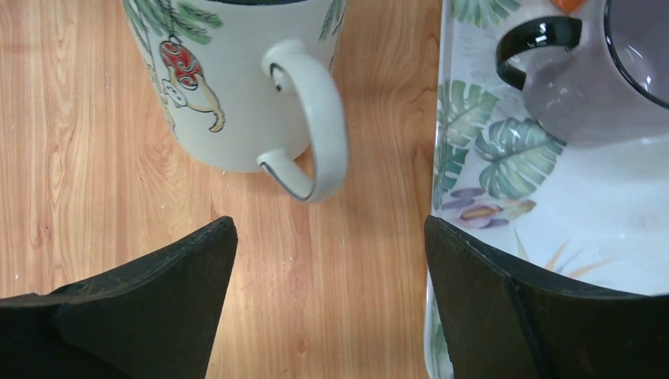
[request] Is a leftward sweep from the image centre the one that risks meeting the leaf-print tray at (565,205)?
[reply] no
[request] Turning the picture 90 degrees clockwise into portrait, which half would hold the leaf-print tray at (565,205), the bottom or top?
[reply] bottom
